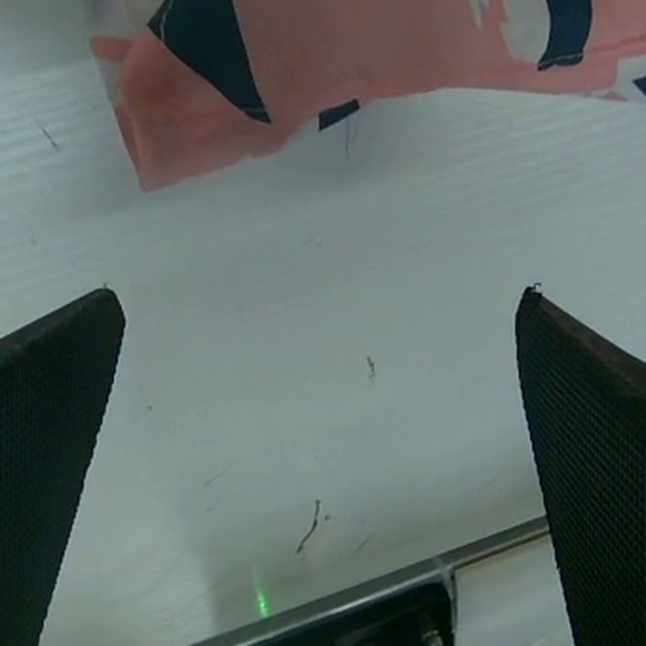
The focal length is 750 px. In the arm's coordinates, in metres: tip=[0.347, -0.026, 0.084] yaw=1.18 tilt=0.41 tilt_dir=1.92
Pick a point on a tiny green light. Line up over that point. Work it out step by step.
Tiny green light: at (259, 597)
Going straight down, the gripper lands at: (241, 129)
Offset right in the image ≈ -0.010 m (as if seen from straight overhead; perspective puts the point's pixel right of the landing spot)
Offset up in the image ≈ -0.263 m
Image right, in the arm's axes = (cos(yaw), sin(yaw)) = (cos(1.18), sin(1.18)) = (0.381, 0.925)
Image up, in the arm's axes = (-sin(yaw), cos(yaw)) = (-0.925, 0.381)
Move = offset right × image right + offset up × image up = -0.010 × (0.381, 0.925) + (-0.263) × (-0.925, 0.381) = (0.239, -0.109) m
New position = tip + move = (0.347, -0.026) + (0.239, -0.109) = (0.586, -0.135) m
Distance to move = √(0.239² + (-0.109)²) = 0.263 m
Lined up to begin with (within 0.02 m)? 0.263 ≥ 0.02, so no
